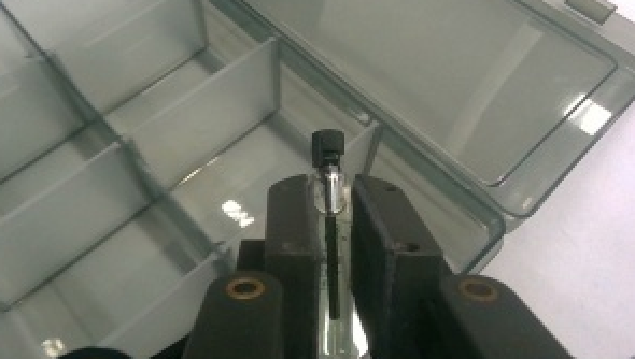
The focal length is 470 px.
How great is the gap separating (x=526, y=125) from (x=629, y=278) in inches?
2.68

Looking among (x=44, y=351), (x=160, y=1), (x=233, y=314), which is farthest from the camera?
(x=160, y=1)

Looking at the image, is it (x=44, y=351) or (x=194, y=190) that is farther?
(x=194, y=190)

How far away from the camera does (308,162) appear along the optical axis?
0.608ft

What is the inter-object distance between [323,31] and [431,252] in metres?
0.17

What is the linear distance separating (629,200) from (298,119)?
13.2 centimetres

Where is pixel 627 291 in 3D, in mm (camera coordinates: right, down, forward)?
(107, 39, 168)

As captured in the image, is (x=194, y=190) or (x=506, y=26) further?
(x=506, y=26)

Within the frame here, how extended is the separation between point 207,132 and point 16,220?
0.07 metres

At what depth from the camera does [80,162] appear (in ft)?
0.59

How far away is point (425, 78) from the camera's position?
0.21 m

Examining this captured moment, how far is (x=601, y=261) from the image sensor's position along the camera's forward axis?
17.3 centimetres

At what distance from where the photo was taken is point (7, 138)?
0.16m

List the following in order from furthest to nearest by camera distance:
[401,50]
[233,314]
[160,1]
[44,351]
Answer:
[401,50]
[160,1]
[44,351]
[233,314]

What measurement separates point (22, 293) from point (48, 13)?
116 millimetres

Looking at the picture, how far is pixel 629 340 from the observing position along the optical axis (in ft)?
0.52

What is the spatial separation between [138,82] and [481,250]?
147 millimetres

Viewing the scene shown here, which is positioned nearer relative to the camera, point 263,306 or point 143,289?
point 263,306

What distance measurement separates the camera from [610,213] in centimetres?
18.2

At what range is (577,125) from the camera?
0.654 feet

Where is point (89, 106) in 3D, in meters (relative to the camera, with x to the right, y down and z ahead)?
(-0.074, -0.024, 0.147)

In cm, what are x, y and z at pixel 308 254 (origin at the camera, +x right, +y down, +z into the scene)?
(-0.2, 1.2, 7.4)

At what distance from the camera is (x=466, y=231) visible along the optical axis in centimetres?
17.0
